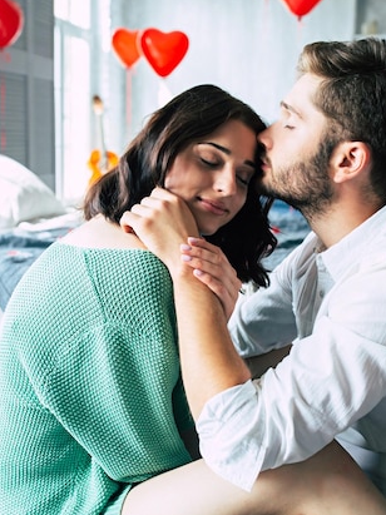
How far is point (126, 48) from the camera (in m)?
5.809
